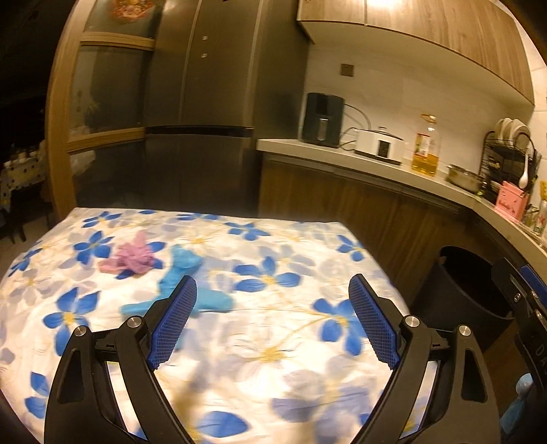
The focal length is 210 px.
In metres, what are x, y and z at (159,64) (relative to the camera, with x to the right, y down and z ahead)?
(-0.623, -0.879, 0.788)

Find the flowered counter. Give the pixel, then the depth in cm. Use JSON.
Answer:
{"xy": [291, 342], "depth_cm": 20.5}

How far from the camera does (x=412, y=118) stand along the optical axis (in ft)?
3.24

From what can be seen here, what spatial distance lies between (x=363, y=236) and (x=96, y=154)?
1.45 meters

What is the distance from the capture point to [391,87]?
38.10 inches

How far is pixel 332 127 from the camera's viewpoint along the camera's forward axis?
1.02 metres

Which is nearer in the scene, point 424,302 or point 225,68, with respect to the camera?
point 424,302

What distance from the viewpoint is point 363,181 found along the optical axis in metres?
0.78

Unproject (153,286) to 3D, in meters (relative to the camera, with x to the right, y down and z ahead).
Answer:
(-0.162, 0.086, 0.248)

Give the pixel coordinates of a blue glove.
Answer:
[181, 273]

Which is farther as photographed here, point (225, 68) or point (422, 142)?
point (422, 142)

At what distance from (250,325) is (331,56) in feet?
5.01

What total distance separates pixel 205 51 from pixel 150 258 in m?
0.91

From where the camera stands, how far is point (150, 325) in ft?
0.22

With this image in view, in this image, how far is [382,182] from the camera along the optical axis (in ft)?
2.45

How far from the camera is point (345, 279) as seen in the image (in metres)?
0.34

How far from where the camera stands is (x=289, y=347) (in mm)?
199

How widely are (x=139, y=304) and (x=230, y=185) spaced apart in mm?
724

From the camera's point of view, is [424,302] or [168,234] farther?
[168,234]
